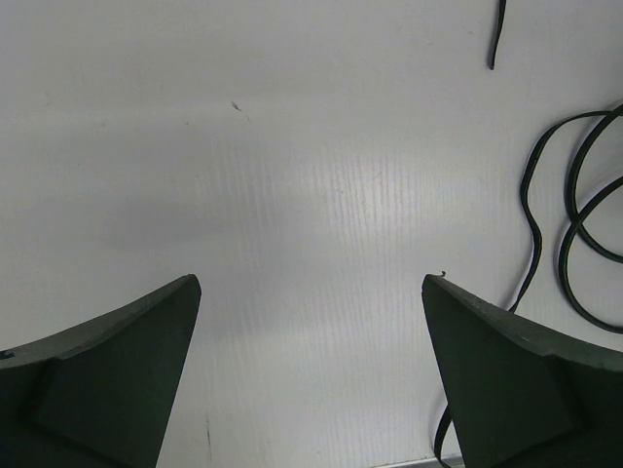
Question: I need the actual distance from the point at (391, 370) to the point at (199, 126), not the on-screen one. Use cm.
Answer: 22.0 cm

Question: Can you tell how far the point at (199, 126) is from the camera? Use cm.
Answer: 24.4 cm

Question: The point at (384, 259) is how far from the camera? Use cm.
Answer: 26.7 cm

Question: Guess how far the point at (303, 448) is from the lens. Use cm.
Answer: 28.5 cm

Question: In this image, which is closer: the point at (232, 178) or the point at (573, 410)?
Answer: The point at (573, 410)

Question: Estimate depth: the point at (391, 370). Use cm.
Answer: 28.1 cm

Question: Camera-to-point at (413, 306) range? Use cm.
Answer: 27.4 cm

